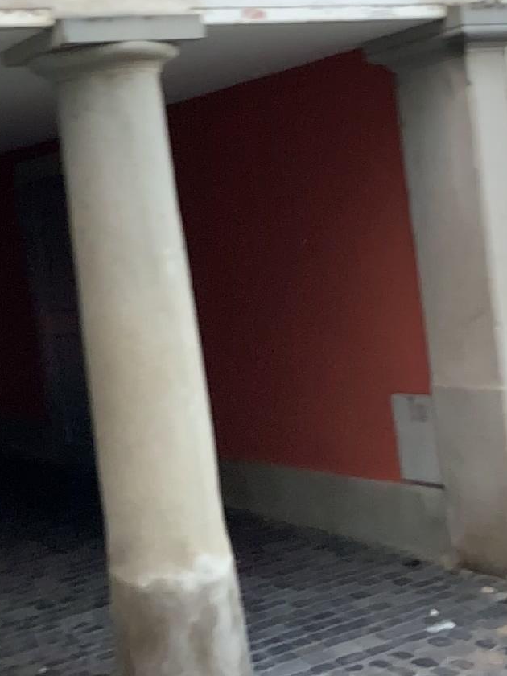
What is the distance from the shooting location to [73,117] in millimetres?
4174

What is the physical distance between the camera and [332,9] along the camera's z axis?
15.1 ft

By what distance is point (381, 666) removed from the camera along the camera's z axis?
4.36 metres

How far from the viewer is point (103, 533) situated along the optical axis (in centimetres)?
429

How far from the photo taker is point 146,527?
4240 mm

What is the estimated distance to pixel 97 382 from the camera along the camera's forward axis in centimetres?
419

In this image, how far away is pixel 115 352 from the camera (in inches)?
163

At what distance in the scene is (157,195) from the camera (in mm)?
4195

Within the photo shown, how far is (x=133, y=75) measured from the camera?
4138mm
